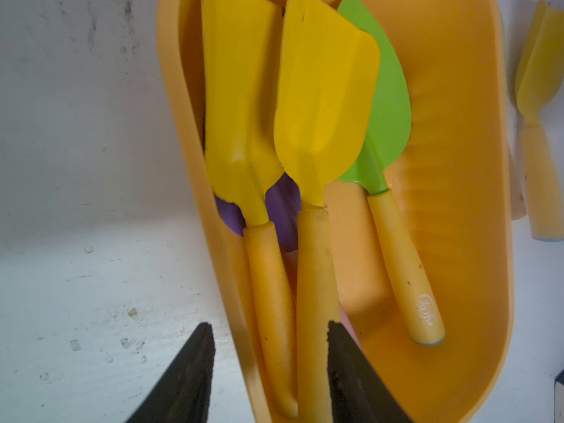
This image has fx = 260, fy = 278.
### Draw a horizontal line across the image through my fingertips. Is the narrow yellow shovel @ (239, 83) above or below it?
Above.

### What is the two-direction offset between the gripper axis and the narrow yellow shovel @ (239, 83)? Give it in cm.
Left by 1.7 centimeters; up by 7.6 centimeters.

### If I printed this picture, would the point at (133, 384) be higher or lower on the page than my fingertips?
Lower.

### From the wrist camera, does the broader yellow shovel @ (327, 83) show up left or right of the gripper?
Right.

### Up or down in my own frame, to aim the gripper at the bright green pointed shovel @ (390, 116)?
Up.

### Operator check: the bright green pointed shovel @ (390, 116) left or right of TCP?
Right.

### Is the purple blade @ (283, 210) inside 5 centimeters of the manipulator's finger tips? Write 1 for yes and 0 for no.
0

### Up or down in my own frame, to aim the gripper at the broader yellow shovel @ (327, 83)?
Up.

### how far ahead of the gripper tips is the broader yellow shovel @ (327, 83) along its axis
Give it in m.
0.082 meters.

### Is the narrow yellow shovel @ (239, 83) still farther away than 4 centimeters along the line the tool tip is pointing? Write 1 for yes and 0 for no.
1

